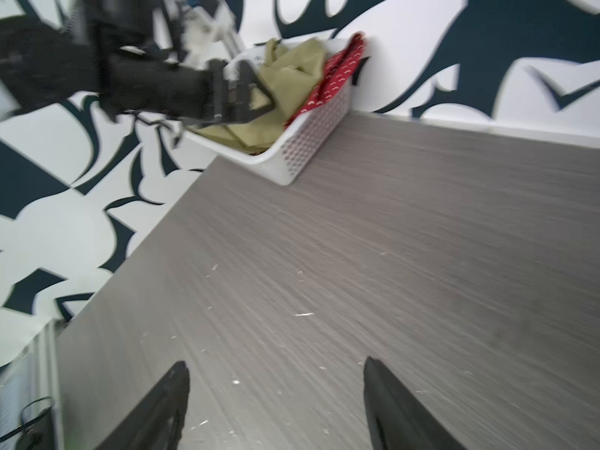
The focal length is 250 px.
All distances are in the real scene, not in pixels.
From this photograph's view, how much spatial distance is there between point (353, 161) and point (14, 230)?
0.645 metres

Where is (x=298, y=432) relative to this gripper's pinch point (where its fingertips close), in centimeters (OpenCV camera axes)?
(0.7, 15.0, 16.6)

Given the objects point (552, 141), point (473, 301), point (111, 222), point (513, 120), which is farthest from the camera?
point (111, 222)

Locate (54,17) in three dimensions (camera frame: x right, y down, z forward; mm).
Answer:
(-409, -326, 389)

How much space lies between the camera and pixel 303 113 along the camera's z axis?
1.189ft

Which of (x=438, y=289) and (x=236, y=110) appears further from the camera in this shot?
(x=236, y=110)

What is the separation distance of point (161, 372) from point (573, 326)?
468 mm

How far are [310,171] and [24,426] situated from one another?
2.017ft

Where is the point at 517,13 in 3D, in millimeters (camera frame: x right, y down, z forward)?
(229, -209, 291)

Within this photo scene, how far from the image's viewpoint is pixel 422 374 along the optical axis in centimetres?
25.1

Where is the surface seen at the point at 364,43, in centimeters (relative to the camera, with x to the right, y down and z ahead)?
(9.3, -25.0, 38.3)

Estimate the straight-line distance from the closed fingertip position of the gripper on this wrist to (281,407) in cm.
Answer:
23.0

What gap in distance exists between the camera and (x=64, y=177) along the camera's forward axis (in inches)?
18.42

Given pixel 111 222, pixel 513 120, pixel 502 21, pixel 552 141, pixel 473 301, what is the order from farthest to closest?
pixel 111 222
pixel 513 120
pixel 552 141
pixel 502 21
pixel 473 301

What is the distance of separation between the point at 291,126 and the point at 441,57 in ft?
0.730

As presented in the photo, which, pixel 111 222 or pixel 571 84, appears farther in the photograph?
pixel 111 222

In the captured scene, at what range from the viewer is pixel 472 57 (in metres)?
0.344

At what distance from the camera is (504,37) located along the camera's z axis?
1.021 ft

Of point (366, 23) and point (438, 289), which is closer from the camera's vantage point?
point (438, 289)

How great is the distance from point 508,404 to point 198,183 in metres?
0.597

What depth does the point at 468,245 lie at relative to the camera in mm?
301

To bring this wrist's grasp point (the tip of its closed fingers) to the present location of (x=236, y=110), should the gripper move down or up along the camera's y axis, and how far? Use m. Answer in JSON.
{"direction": "up", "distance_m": 0.186}

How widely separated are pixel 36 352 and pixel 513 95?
936 mm

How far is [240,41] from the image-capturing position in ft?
1.963

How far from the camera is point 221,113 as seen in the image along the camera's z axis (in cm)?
30.3

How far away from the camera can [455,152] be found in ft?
1.215

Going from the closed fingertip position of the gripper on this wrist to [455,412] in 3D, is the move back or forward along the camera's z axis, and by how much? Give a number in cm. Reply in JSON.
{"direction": "forward", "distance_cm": 13.7}
